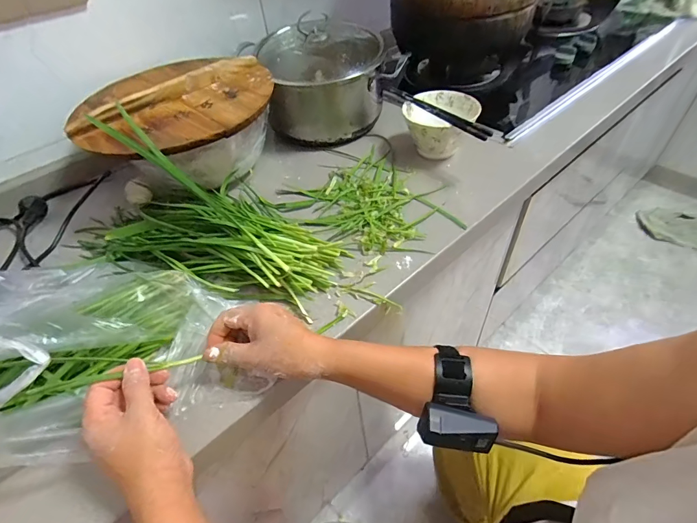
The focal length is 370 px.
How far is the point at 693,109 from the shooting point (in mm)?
1361

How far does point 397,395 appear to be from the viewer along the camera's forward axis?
14.93 inches

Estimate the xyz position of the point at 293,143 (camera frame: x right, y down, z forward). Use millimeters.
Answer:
(-104, -223, 704)

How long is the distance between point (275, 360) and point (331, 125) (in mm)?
461

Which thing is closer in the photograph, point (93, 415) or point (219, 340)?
point (93, 415)

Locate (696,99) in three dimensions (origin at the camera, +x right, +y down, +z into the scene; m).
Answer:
(1.239, -0.577, 1.331)

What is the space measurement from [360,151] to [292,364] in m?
0.44

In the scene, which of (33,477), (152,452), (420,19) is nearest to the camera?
(152,452)

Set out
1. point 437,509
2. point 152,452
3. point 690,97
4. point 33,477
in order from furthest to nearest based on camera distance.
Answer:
point 690,97 → point 437,509 → point 33,477 → point 152,452

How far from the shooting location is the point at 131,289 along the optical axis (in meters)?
0.42

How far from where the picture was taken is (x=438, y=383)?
373mm

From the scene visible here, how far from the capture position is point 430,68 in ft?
2.90

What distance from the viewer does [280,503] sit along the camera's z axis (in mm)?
972

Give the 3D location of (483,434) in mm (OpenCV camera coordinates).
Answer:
(123, 158, 341)

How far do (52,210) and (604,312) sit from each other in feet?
5.12

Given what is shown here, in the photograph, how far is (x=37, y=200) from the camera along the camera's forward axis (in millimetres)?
616

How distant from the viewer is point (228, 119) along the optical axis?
20.38 inches

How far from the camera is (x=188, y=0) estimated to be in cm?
69.4

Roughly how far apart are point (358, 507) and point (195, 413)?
0.78m

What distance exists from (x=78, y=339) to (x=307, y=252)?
0.831 ft

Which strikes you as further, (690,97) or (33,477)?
(690,97)

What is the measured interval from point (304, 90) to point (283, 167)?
0.444 feet
